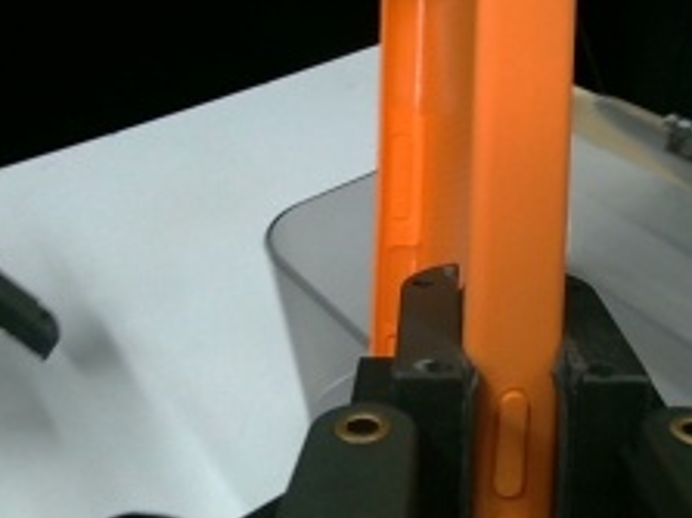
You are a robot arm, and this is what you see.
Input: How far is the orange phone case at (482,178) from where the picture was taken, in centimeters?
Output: around 7.6 cm
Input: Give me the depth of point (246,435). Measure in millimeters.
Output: around 292 mm
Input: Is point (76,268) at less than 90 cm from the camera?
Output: yes
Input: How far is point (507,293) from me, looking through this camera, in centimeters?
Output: around 7.7 cm
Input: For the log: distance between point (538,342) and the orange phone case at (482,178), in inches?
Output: around 0.8 in
